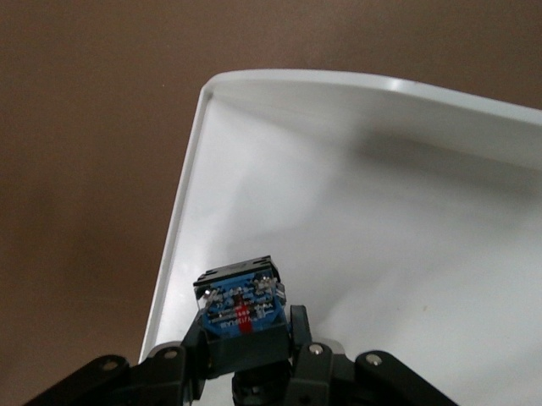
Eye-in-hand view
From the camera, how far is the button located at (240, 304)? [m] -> Roughly 0.126 m from the viewpoint.
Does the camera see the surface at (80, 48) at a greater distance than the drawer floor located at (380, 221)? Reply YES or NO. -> YES
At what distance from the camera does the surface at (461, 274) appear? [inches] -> It's roughly 7.8 in from the lens.
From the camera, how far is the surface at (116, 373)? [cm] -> 10.5 cm or so.
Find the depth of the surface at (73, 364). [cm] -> Around 25.4 cm.
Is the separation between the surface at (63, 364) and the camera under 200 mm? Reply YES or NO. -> NO
